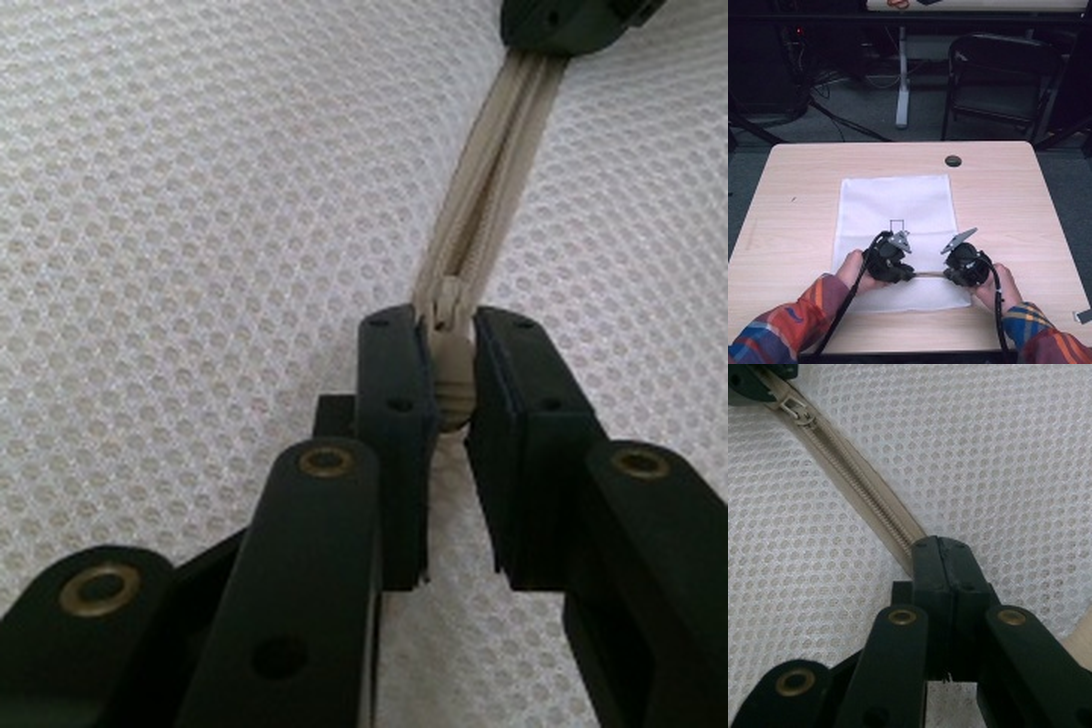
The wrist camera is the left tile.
Which has the larger depth value, point (392, 198) or point (562, 447)?
Point (392, 198)
nearer the camera? point (62, 198) or point (607, 568)
Point (607, 568)
What's the straight distance from the beige zipper at (493, 171) over to point (392, 198)? Write numbers in words.
Twenty millimetres
Estimate how far point (583, 480) lies from point (62, 198) in the physical scene. Write numbers in words.
One hundred seven millimetres
I need the depth offset of point (577, 253) relative to point (583, 480), please. Write numbers in words.
Fifty-one millimetres
